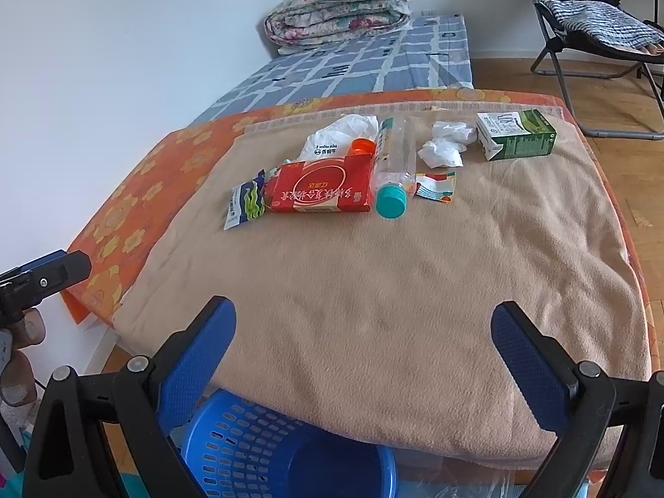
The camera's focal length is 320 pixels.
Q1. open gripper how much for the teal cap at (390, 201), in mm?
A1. roughly 34mm

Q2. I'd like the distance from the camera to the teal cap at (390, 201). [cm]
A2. roughly 33cm

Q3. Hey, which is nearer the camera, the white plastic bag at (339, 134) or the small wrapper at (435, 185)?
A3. the small wrapper

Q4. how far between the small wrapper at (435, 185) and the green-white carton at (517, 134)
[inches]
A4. roughly 5in

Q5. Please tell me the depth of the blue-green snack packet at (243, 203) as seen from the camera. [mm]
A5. roughly 435mm

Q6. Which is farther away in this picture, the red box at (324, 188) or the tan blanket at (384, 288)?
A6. the red box

